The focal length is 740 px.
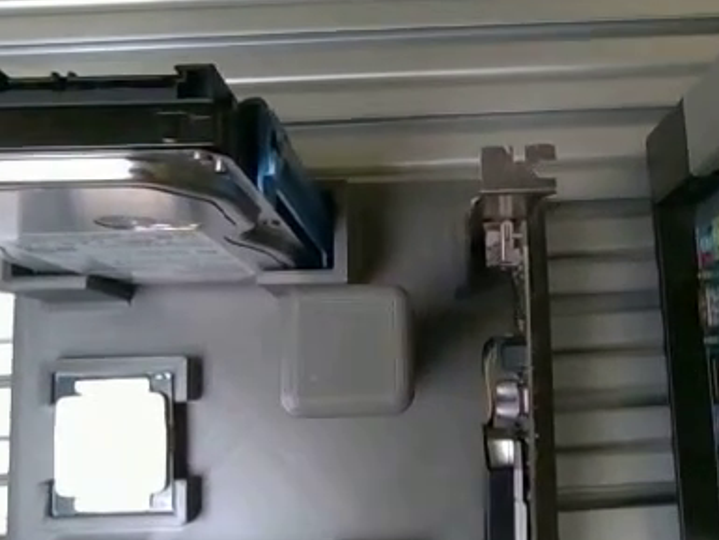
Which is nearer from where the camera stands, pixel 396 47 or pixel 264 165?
pixel 264 165

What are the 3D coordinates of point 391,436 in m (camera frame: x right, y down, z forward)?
(0.013, 0.067, 0.292)

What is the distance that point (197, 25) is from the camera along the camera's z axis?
336 millimetres

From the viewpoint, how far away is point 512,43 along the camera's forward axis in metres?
0.320

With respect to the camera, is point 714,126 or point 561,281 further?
point 561,281

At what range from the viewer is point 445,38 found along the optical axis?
0.324 metres

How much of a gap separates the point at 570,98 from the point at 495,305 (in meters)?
0.097

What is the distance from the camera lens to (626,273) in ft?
0.977

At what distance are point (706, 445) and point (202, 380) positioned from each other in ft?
0.661

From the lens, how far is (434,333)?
11.71 inches

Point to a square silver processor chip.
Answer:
[120,438]

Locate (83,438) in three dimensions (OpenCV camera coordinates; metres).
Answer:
(-0.104, 0.064, 0.289)

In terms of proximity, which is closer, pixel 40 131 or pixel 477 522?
pixel 40 131

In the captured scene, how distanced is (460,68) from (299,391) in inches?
8.08

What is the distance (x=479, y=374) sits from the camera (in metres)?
0.293

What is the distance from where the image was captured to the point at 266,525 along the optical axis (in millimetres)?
291

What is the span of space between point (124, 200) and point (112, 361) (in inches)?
5.25

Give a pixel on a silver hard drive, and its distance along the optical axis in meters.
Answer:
(66, 197), 0.178 meters

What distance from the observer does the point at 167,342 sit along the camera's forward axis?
12.05 inches
